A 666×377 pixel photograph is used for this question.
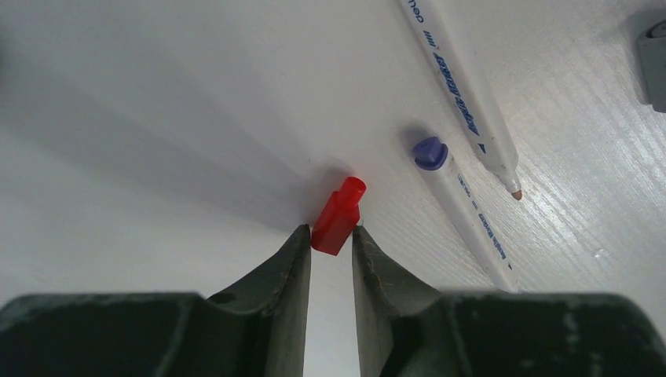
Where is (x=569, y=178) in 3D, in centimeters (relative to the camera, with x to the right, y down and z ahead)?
(9.6, -0.5, 13.7)

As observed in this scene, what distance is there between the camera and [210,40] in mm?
104

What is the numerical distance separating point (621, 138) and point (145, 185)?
0.186m

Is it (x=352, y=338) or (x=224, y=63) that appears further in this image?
(x=352, y=338)

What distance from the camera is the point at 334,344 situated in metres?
0.204

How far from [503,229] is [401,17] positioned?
0.103 m

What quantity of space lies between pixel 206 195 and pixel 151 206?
0.082 feet

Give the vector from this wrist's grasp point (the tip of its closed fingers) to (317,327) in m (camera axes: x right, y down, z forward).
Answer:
(-0.008, 0.062, 0.044)

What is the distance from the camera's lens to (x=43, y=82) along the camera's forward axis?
111 mm

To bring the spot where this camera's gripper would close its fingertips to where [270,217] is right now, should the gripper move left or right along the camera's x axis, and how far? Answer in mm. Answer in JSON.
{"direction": "left", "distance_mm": 26}

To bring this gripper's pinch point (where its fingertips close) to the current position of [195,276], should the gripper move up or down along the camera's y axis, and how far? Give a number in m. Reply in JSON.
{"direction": "down", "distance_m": 0.025}

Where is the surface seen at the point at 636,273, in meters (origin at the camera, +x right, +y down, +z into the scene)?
(0.155, 0.043, 0.172)

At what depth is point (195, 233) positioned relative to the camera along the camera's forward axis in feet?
0.494

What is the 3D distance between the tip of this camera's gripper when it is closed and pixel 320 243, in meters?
0.012

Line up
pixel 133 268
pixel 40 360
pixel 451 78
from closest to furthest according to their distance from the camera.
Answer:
pixel 40 360 < pixel 451 78 < pixel 133 268

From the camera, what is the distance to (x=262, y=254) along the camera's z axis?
0.521 feet

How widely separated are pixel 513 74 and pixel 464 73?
23mm

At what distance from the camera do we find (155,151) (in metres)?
0.126

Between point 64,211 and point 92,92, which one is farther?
point 64,211

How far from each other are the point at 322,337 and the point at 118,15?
18.1 cm

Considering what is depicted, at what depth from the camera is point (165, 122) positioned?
12.0 cm

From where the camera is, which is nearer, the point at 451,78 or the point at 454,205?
the point at 451,78

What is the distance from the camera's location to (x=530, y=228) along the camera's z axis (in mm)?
152

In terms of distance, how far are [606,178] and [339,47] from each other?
0.398ft

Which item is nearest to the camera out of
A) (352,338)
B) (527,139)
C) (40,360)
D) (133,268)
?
(40,360)

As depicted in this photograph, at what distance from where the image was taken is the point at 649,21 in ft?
0.340

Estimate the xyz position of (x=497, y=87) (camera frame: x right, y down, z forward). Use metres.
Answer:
(0.056, -0.035, 0.115)
